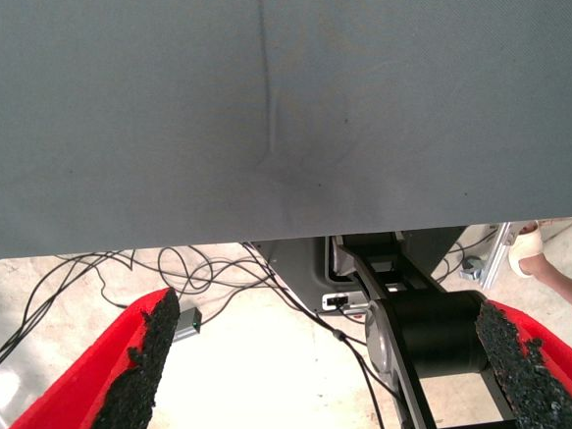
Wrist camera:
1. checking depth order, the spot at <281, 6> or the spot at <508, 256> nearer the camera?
spot at <281, 6>
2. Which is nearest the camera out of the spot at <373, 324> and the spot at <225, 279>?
spot at <373, 324>
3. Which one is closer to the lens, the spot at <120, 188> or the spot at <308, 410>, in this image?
spot at <120, 188>
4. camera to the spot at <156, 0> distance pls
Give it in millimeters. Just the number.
192
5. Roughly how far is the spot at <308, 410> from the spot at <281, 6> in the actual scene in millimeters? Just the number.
1751
